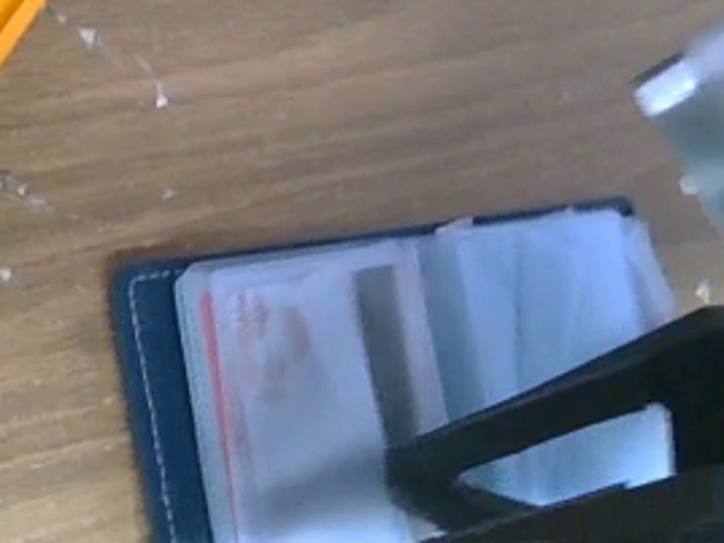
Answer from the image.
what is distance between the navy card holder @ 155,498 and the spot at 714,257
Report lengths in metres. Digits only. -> 0.193
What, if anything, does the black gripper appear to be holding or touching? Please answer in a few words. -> Possibly the clear plastic sleeves
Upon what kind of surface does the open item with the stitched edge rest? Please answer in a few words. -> A brown wood-grain surface
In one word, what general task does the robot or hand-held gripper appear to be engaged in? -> Manipulation
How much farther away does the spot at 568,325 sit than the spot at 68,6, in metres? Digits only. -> 0.056
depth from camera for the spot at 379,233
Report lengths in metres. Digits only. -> 0.259
